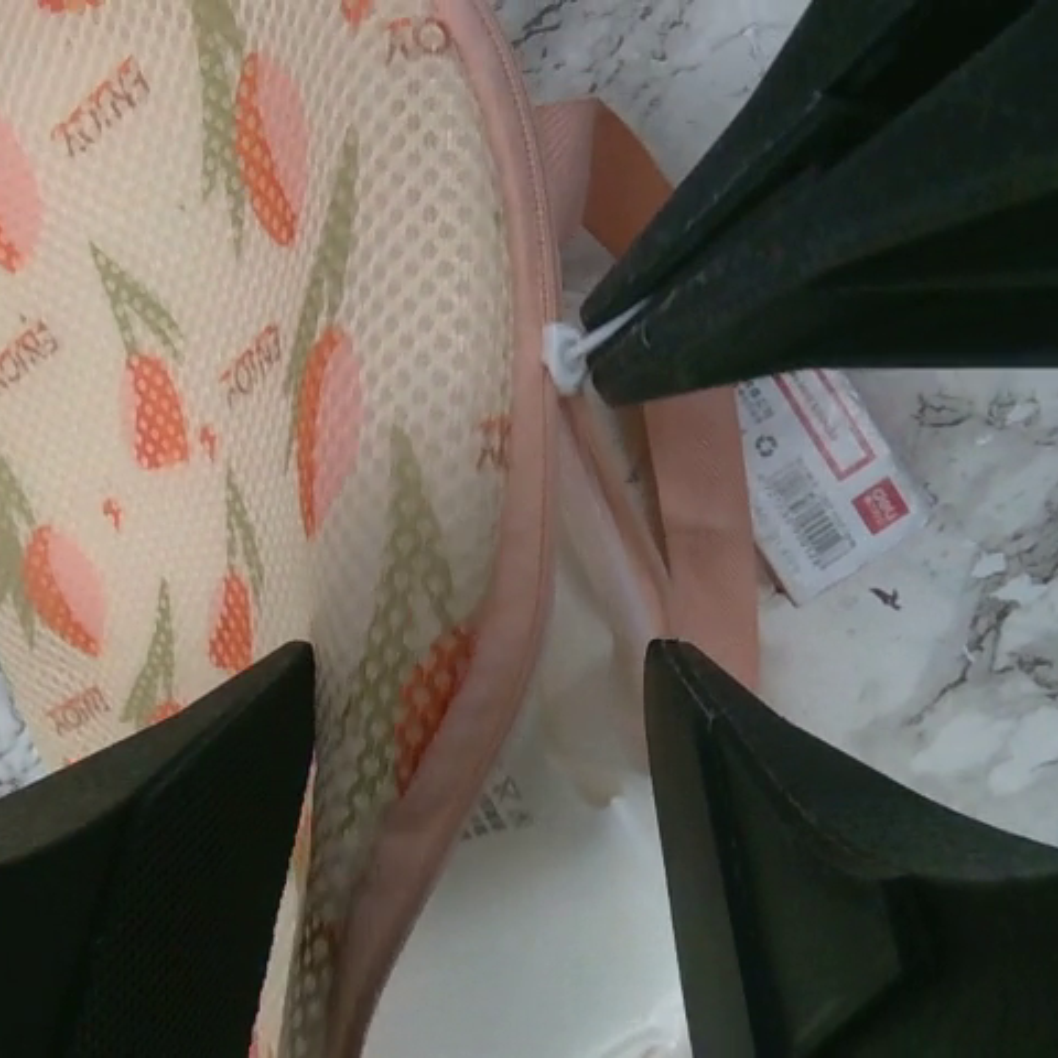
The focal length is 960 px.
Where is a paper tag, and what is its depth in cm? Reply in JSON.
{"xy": [818, 474], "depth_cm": 21.5}
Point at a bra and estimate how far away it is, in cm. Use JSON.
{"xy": [164, 397], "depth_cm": 17.8}
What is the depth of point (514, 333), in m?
0.126
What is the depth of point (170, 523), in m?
0.186
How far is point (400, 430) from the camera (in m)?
0.127
